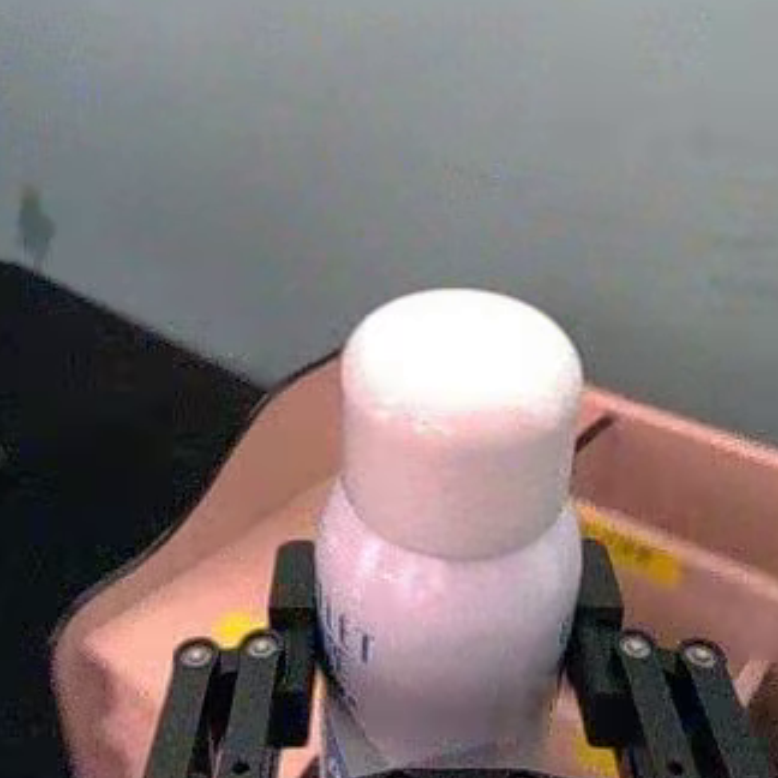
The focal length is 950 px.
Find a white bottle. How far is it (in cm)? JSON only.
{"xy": [447, 529], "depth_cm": 12.4}
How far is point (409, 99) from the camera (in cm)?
49.4
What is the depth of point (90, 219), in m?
0.776
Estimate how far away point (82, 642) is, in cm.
32.2
